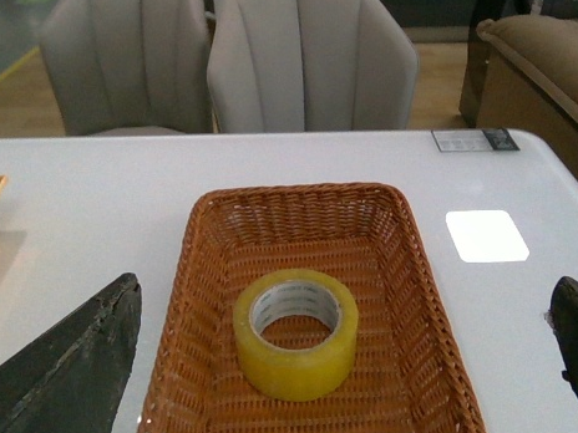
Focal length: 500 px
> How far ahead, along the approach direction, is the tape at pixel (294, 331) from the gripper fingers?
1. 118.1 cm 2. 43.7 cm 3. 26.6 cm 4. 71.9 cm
3.
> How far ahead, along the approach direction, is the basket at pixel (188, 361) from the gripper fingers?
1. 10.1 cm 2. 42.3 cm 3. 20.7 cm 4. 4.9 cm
3.
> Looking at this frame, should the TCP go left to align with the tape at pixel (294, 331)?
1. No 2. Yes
2.
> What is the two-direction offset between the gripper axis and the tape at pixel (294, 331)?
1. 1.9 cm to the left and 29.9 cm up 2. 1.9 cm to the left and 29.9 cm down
2.
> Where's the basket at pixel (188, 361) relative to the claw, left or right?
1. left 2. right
1.
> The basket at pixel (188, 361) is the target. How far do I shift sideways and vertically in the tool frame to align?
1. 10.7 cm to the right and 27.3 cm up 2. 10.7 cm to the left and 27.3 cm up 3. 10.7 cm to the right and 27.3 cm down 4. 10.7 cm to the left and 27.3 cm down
4.
